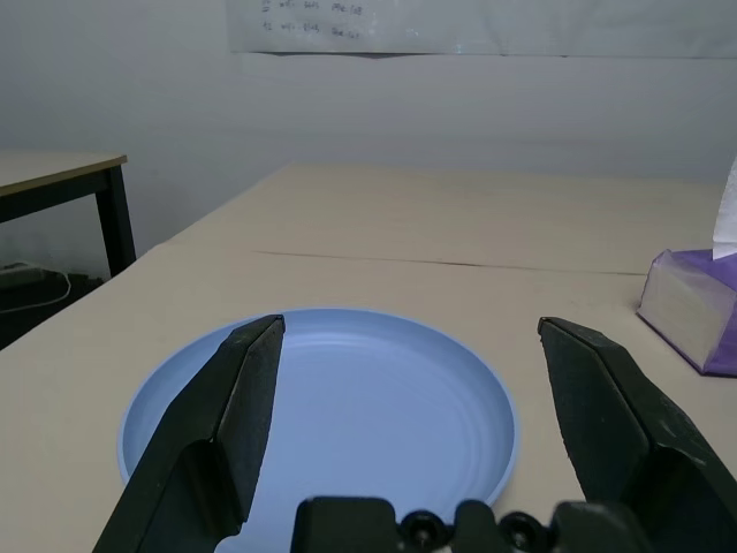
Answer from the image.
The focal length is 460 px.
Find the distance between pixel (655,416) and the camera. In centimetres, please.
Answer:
7.7 centimetres
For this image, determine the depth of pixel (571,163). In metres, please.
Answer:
1.270 metres
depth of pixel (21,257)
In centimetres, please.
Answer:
175.8 centimetres
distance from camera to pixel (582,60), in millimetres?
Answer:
1167 millimetres
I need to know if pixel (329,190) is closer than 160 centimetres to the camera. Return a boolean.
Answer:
true
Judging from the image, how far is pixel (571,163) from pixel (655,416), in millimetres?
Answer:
1352 millimetres
